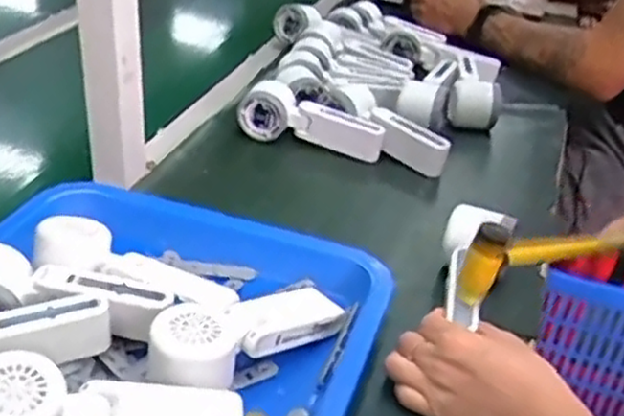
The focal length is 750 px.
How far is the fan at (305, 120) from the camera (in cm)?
84.6
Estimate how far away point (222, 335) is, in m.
0.511
